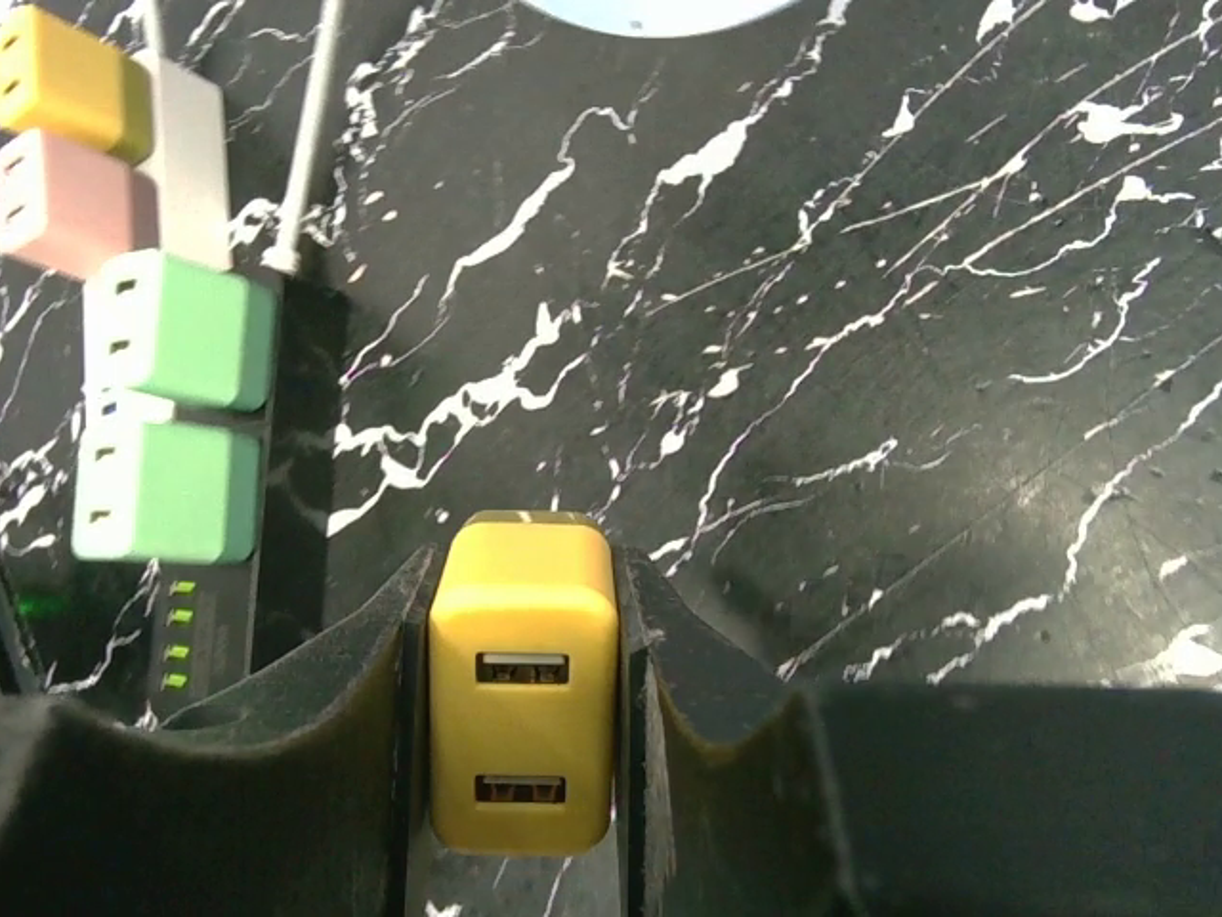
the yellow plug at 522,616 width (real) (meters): 0.024
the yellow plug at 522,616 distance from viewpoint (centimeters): 10.8
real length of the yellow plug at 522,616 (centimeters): 5.1
